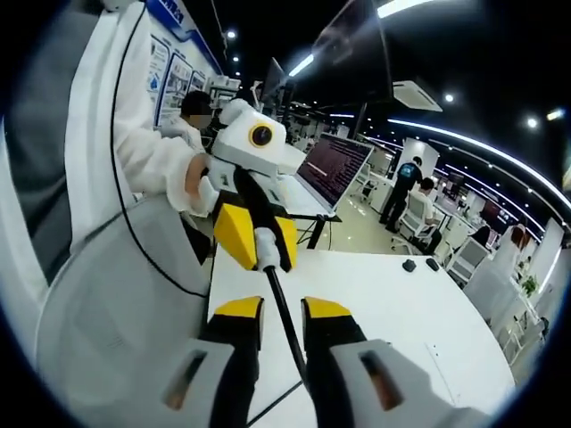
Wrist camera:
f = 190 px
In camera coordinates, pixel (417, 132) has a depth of 429.5 cm.
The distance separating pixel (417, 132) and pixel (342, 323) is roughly 634.3 cm.
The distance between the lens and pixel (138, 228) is 20.4 cm.
